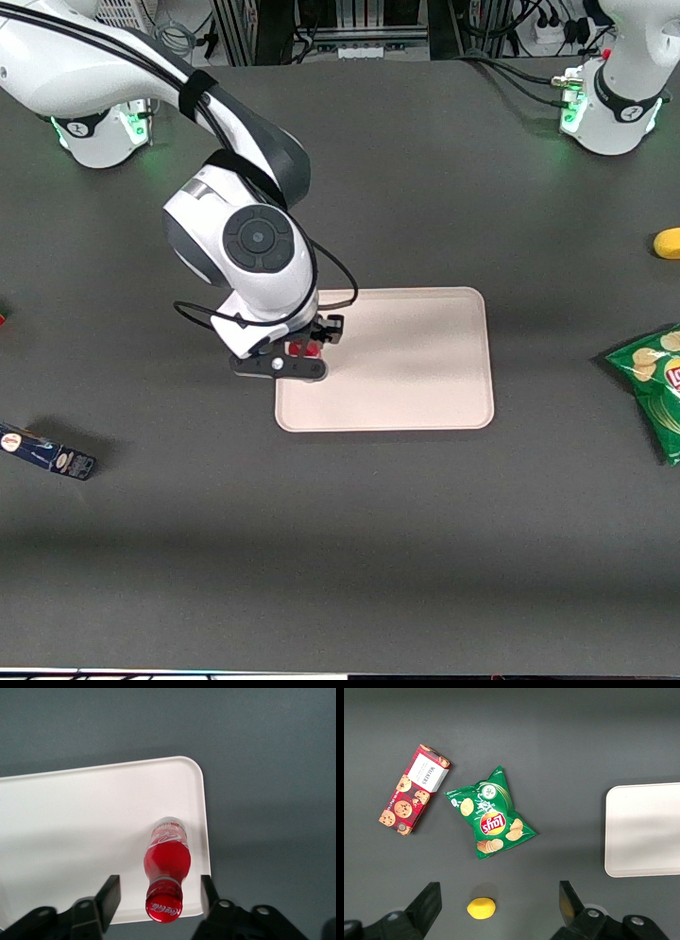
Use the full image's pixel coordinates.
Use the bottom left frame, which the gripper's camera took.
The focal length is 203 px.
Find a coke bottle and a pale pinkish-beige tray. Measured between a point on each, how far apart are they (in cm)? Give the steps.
Coke bottle: at (168, 864), depth ≈ 19.6 cm
Pale pinkish-beige tray: at (79, 819), depth ≈ 32.1 cm
Offset across the image ≈ 14.8 cm
Depth offset = 32.1 − 19.6 = 12.5 cm
Total distance = √(offset across the image² + depth offset²) = √(14.8² + 12.5²) = 19.4 cm
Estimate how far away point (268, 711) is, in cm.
29.5
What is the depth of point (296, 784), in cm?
31.8
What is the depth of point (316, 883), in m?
0.35
